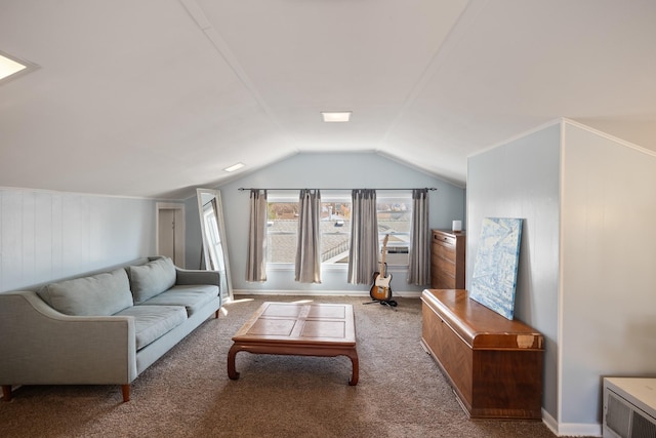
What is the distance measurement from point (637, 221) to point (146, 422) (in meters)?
3.43

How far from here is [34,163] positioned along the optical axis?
2.31 m

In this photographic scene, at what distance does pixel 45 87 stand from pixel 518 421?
3.37m

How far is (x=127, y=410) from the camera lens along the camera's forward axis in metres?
2.38

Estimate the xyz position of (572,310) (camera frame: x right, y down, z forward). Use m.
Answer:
(1.54, 0.57, 2.11)

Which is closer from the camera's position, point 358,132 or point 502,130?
point 502,130

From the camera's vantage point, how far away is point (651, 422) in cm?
176

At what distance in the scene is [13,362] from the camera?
243 centimetres

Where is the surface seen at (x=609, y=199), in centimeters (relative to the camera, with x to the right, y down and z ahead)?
(177, -12, 211)

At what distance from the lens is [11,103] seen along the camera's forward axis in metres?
1.61

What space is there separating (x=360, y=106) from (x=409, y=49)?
1.05 metres

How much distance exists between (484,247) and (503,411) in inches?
50.7

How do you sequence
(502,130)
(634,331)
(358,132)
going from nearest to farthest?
(634,331) → (502,130) → (358,132)

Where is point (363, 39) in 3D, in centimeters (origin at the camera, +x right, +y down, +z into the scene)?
(19, -95, 178)

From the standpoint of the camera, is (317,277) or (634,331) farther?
(317,277)

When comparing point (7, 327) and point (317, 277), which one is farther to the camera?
point (317, 277)

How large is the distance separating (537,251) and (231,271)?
4584 mm

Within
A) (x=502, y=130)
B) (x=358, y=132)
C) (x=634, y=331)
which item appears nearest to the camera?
(x=634, y=331)

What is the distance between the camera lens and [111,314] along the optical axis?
3.02 meters

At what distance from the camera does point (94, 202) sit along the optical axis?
3541 millimetres

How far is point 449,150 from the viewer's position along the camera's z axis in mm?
3641

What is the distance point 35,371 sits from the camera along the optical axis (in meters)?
2.45

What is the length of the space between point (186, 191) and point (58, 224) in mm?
2110
